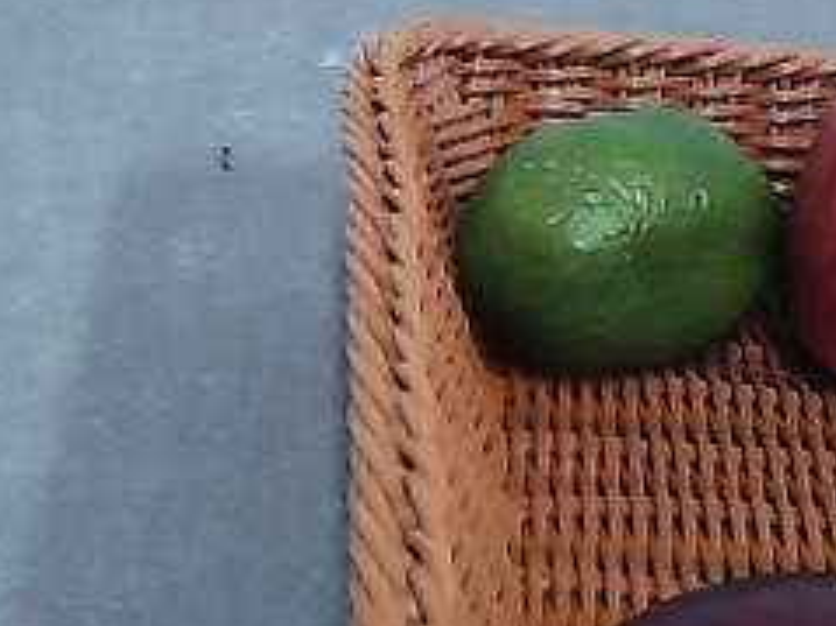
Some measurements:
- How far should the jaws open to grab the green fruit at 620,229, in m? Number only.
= 0.071
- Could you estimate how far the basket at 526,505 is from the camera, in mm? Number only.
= 323
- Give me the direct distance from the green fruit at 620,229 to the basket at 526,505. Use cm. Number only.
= 6.2
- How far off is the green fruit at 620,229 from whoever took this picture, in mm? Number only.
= 335
